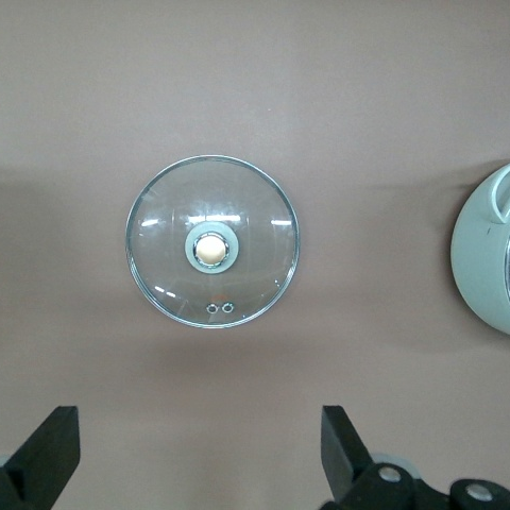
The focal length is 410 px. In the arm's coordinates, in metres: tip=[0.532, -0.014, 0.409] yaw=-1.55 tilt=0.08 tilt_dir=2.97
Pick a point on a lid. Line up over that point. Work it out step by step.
Lid: at (211, 243)
Going straight down, the gripper lands at: (224, 260)
Gap right in the image ≈ -0.015 m
Gap up in the image ≈ 0.021 m
Image right, in the arm's axes = (cos(yaw), sin(yaw)) = (cos(-1.55), sin(-1.55)) = (0.021, -1.000)
Image up, in the arm's axes = (-sin(yaw), cos(yaw)) = (1.000, 0.021)
Move = gap right * image right + gap up * image up = -0.015 * (0.021, -1.000) + 0.021 * (1.000, 0.021) = (0.021, 0.015) m
Target = tip + move = (0.532, -0.014) + (0.021, 0.015) = (0.553, 0.001) m
Distance to move = sqrt(0.021^2 + 0.015^2) = 0.026 m
Already lined up (within 0.02 m)? 0.026 >= 0.02, so no
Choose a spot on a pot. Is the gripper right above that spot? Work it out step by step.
Pot: at (494, 256)
Going straight down, the gripper lands at: (224, 260)
Gap right in the image ≈ 0.305 m
Gap up in the image ≈ 0.008 m
Image right, in the arm's axes = (cos(yaw), sin(yaw)) = (cos(-1.55), sin(-1.55)) = (0.021, -1.000)
Image up, in the arm's axes = (-sin(yaw), cos(yaw)) = (1.000, 0.021)
Move = gap right * image right + gap up * image up = 0.305 * (0.021, -1.000) + 0.008 * (1.000, 0.021) = (0.014, -0.305) m
Target = tip + move = (0.532, -0.014) + (0.014, -0.305) = (0.546, -0.319) m
Distance to move = sqrt(0.014^2 + (-0.305)^2) = 0.305 m
Lined up (within 0.02 m)? 0.305 >= 0.02, so no
